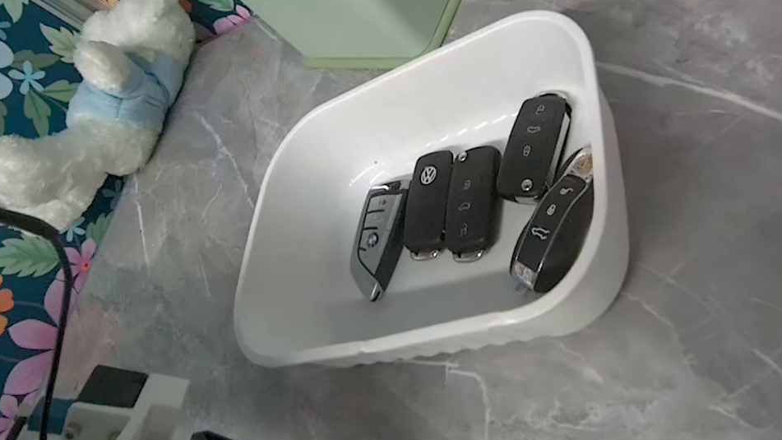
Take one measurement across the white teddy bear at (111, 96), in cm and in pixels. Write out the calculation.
Real size ≈ 28.0 cm
Edges: (10, 208), (186, 14)
Apparent size = √((186 − 10)² + (208 − 14)²) = 262 px
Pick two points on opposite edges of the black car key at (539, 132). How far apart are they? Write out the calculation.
Real size ≈ 6.5 cm
Edges: (517, 199), (552, 93)
Apparent size = √((552 − 517)² + (199 − 93)²) = 112 px
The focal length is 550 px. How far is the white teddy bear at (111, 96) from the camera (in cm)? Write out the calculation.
Distance from the camera = focal length × real size / apparent size = 550 × 28.0 / 262 = 58.8 cm
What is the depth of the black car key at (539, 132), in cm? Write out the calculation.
Distance from the camera = focal length × real size / apparent size = 550 × 6.5 / 112 = 31.9 cm
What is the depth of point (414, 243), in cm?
34.6
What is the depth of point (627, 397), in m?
0.254
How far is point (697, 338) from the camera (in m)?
0.247
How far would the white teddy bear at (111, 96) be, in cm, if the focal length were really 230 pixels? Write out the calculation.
Distance from the camera = focal length × real size / apparent size = 230 × 28.0 / 262 = 24.6 cm
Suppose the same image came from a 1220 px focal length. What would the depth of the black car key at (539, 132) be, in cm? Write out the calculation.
Distance from the camera = focal length × real size / apparent size = 1220 × 6.5 / 112 = 70.8 cm
